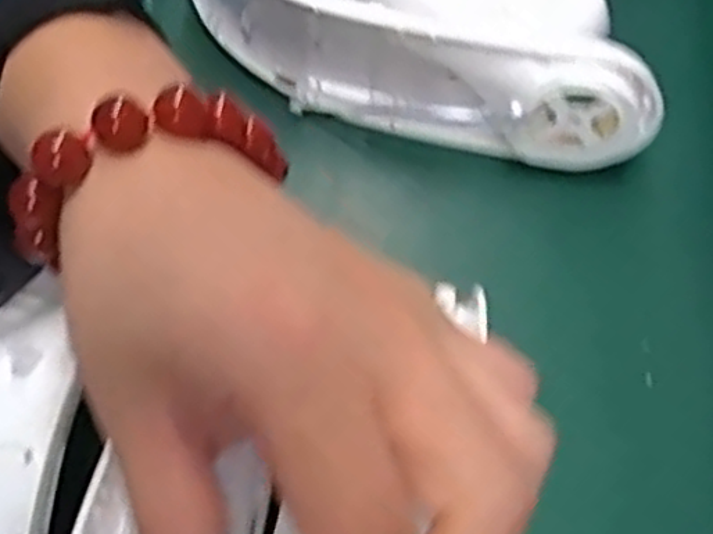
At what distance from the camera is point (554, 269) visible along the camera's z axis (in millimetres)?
345

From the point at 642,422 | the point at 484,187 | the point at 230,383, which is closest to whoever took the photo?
the point at 230,383

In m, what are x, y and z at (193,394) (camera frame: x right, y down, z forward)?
(-0.034, 0.026, 0.187)

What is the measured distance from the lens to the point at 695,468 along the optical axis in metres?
0.319

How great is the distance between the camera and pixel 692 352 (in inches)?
12.71

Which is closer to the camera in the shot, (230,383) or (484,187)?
(230,383)

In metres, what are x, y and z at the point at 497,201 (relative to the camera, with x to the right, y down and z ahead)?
(0.052, -0.025, 0.354)

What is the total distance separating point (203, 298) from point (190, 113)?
0.064 meters

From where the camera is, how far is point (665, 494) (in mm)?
322

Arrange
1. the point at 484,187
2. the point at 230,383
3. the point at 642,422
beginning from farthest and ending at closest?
the point at 484,187
the point at 642,422
the point at 230,383

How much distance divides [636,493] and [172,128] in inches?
8.02

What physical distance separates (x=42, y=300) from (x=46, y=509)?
73 millimetres

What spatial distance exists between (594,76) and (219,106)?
141mm

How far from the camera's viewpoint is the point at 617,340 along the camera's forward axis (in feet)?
1.087

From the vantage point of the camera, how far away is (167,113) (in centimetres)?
22.7

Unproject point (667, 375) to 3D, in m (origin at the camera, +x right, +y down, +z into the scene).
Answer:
(0.103, 0.036, 0.324)

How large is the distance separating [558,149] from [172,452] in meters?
0.204

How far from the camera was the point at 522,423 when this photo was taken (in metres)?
0.197

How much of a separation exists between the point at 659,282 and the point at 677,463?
0.202ft

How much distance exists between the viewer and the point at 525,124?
33.5 cm

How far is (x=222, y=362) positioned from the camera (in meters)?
0.182
